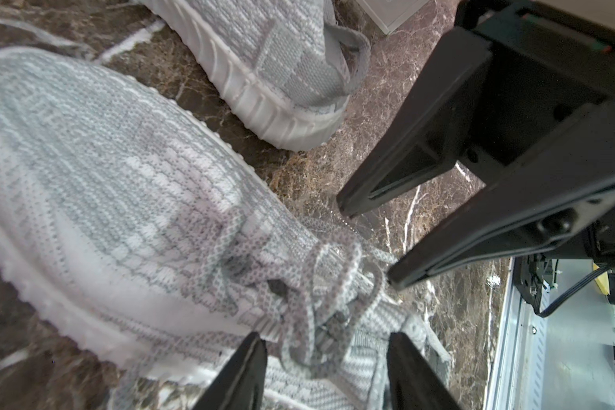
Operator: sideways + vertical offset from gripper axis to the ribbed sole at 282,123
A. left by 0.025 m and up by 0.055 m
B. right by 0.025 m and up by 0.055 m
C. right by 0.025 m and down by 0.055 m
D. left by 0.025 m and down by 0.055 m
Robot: A
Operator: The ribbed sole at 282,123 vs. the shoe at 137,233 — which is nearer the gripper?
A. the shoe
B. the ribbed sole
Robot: A
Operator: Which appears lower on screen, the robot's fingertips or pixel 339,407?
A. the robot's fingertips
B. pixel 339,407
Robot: B
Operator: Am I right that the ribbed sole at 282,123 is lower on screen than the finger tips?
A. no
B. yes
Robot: A
